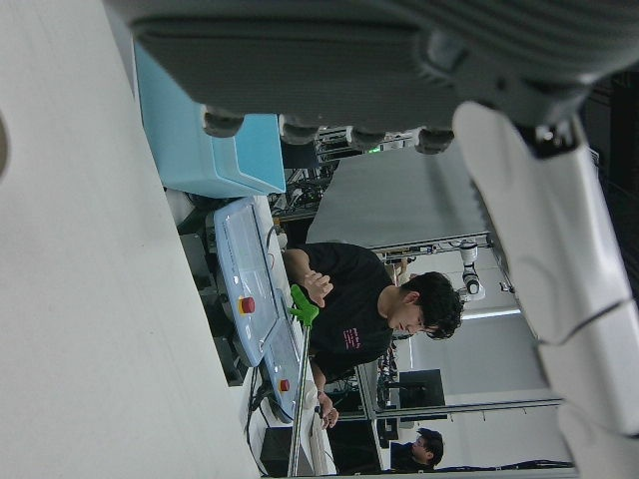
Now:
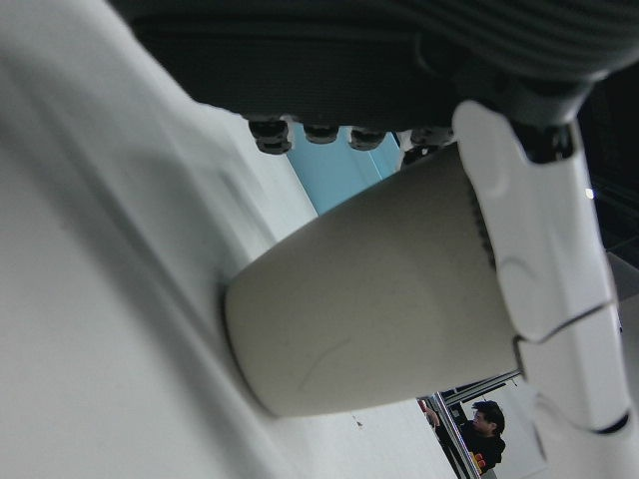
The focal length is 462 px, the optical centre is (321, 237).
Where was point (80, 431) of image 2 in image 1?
out of view
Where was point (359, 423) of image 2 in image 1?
out of view
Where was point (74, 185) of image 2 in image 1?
out of view
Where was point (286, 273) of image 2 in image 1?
out of view
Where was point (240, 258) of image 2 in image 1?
out of view
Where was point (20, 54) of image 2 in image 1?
out of view
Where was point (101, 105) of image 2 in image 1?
out of view
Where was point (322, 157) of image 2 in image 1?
[174, 123]
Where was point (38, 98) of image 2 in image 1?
out of view
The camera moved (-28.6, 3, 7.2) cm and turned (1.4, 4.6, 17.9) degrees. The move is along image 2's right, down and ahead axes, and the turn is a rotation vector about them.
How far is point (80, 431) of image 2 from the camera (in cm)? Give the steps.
Match in image 1: out of view, so can't triangulate
Depth ≈ 7.7 cm
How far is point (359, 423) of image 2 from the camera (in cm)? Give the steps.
Match in image 1: out of view, so can't triangulate
Depth ≈ 26.6 cm
